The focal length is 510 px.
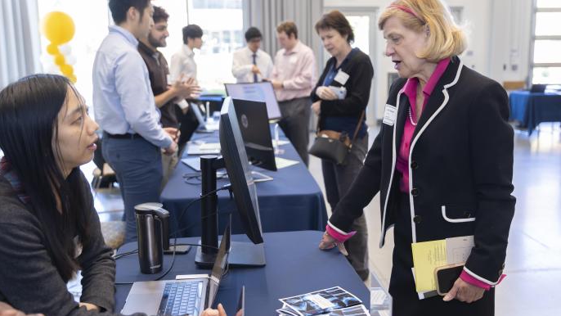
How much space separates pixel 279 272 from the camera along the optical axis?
1321 millimetres

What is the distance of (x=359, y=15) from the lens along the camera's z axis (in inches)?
337

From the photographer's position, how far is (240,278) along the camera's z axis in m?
1.29

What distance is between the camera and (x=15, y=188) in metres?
0.94

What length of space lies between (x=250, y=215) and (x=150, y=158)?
5.05 ft

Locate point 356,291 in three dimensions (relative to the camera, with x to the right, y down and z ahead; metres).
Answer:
(0.18, 0.31, 1.18)

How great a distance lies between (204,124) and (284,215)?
2.24 m

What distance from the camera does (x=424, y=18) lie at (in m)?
1.23

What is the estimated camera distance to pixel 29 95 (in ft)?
3.19

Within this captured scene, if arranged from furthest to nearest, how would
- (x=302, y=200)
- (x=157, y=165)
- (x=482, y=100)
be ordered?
1. (x=157, y=165)
2. (x=302, y=200)
3. (x=482, y=100)

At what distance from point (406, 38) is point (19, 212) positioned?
93cm

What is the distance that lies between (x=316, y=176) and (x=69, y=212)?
4349mm

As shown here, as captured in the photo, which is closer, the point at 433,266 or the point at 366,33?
the point at 433,266

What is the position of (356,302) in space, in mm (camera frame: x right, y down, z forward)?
(164, 312, 1104)

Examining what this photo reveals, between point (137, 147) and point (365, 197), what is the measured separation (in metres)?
1.37

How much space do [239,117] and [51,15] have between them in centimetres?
555

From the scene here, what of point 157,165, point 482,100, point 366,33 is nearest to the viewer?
point 482,100

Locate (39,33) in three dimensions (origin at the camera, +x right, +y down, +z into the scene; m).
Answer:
(-3.53, -1.82, 7.60)

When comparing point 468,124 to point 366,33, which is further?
point 366,33

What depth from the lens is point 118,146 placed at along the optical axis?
247 cm

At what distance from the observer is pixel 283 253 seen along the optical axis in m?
1.45

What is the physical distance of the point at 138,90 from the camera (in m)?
2.32

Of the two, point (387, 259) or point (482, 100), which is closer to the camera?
point (482, 100)
